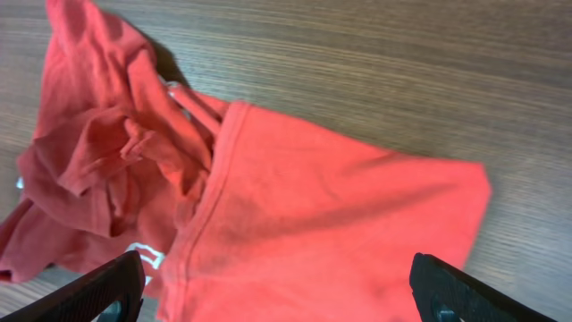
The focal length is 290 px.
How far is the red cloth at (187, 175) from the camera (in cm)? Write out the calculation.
Physical size: about 35.2 cm
Edge pixels: (33, 137), (471, 246)
Apparent size = sqrt((471 - 33)^2 + (246 - 137)^2) = 451 px
Depth = focal length * physical size / apparent size = 290 * 35.2 / 451 = 22.6 cm
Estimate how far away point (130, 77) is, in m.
0.25
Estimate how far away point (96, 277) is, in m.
0.07
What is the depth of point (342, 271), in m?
0.23
